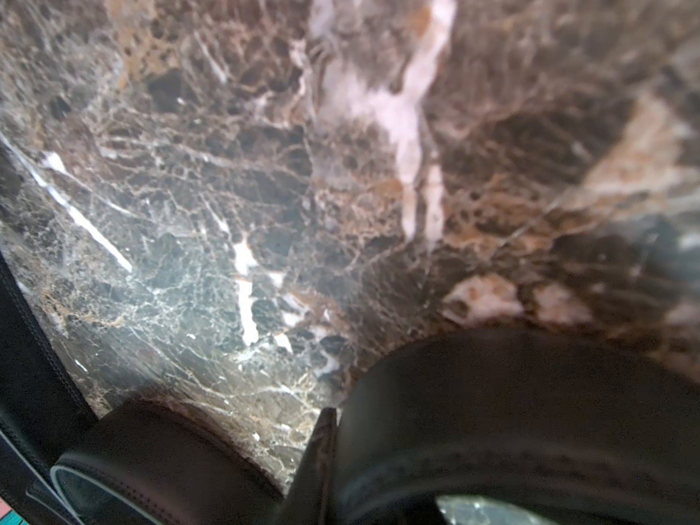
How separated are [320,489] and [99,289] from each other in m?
0.119

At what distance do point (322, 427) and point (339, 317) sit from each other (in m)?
0.028

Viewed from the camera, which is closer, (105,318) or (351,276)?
(351,276)

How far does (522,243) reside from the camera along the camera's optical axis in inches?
2.21

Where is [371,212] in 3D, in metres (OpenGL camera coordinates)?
(0.005, 0.010, -0.065)

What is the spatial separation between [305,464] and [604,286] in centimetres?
7.2

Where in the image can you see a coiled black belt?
(536, 431)

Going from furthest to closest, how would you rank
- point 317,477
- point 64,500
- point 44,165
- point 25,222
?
point 64,500, point 25,222, point 44,165, point 317,477

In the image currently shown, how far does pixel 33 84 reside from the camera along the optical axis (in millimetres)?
86

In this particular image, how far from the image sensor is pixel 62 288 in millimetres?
137

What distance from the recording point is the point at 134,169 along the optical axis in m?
0.086

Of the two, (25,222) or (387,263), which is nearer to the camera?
(387,263)

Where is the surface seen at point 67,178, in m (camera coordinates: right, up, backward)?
(-0.093, 0.026, -0.100)

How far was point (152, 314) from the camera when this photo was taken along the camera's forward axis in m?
0.118

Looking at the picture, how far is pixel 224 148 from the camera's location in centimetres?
7.2

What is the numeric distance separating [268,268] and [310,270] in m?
0.013

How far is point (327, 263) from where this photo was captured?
0.247 feet

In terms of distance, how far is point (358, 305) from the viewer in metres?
0.077
